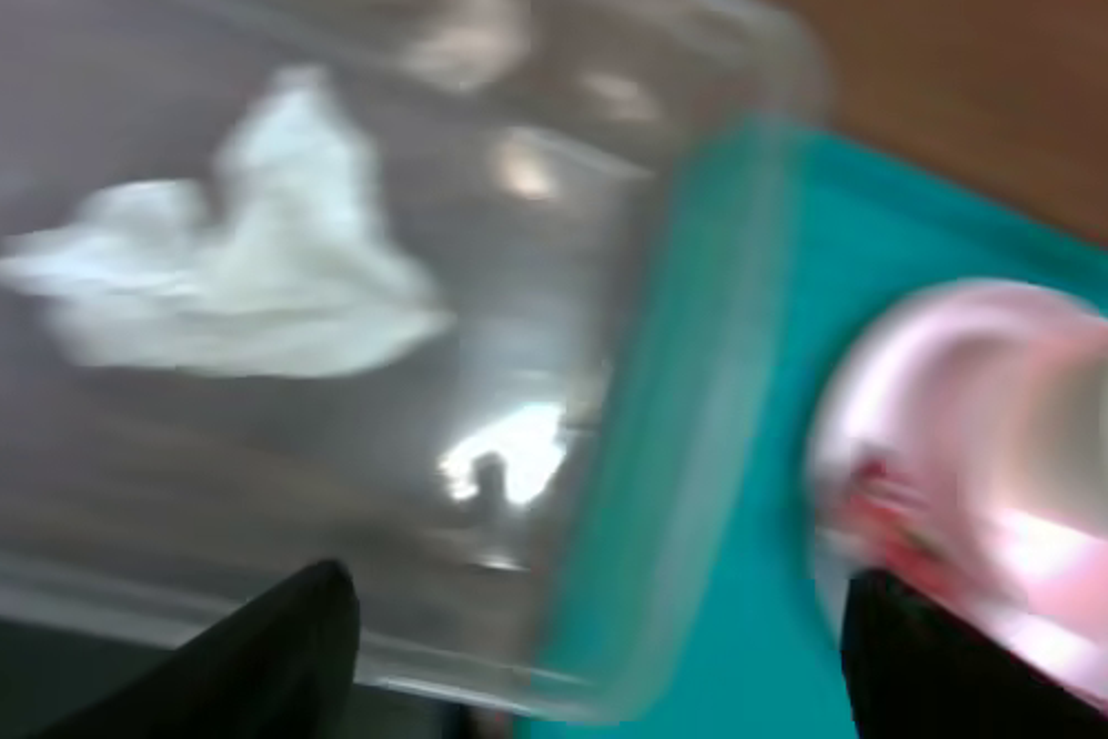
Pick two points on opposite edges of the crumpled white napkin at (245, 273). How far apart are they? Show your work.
Actual span ≈ 10.0 cm
Endpoints: (100, 365), (380, 189)
Span in the image = √((380 - 100)² + (365 - 189)²) = 331 px
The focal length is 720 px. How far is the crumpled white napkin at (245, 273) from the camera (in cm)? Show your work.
Depth = focal length × actual span / span in the image = 720 × 10.0 / 331 = 21.8 cm
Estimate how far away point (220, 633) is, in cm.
7.1
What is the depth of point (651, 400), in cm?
25.7
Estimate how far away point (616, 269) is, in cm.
27.4
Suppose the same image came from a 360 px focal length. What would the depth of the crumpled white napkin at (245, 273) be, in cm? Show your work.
Depth = focal length × actual span / span in the image = 360 × 10.0 / 331 = 10.9 cm
